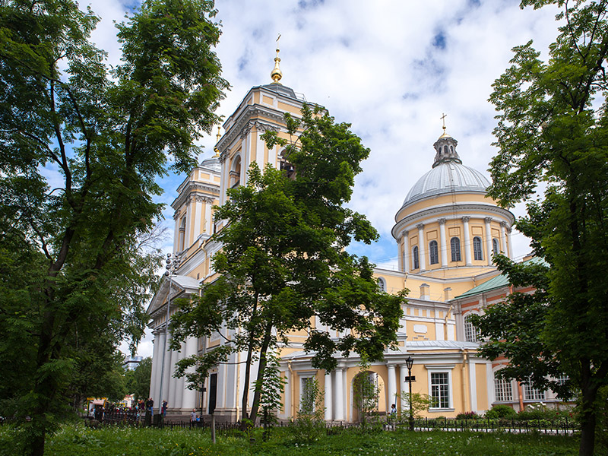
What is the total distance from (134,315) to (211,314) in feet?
55.8

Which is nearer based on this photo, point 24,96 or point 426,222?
point 24,96

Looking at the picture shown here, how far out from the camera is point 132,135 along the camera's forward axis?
1051 centimetres

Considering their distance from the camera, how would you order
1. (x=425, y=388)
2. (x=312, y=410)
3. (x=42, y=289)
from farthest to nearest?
(x=425, y=388), (x=312, y=410), (x=42, y=289)

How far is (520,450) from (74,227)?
426 inches

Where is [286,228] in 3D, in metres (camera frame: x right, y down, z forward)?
(-0.59, 0.01, 16.44)

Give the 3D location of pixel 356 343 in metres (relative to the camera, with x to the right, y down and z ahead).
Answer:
(1.69, 3.70, 15.91)

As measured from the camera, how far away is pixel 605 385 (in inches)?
328

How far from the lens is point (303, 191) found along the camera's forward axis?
1805 cm

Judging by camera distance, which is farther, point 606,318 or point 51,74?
point 51,74

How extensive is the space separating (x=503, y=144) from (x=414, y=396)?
1130cm

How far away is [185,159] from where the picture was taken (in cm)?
1121

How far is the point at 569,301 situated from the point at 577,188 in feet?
6.35

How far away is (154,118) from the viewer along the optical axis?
10190 millimetres

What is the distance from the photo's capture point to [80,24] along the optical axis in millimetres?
11274

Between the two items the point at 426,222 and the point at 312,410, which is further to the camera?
the point at 426,222

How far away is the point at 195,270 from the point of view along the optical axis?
3788 centimetres

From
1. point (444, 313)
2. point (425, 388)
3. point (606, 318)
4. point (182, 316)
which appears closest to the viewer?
point (606, 318)

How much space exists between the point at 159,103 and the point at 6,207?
12.3 feet

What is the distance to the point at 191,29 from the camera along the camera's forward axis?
11.1m

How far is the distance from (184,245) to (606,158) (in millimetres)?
40566

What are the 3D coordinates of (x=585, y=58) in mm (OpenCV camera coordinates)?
(5539, -3341, 9720)

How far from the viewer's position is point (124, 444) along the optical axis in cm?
1373
